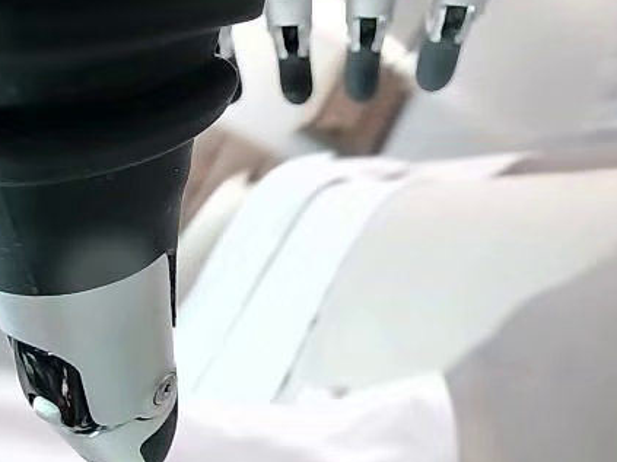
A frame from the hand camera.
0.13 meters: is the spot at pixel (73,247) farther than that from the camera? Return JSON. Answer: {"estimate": false}
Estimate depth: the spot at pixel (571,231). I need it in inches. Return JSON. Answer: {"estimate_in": 16.1}
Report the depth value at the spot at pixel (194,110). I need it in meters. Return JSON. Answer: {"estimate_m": 0.063}
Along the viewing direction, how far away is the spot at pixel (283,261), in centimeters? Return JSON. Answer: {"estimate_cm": 96.1}
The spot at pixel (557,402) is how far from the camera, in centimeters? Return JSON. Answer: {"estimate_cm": 34.2}
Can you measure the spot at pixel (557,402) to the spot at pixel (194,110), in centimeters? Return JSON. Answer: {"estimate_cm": 36.8}
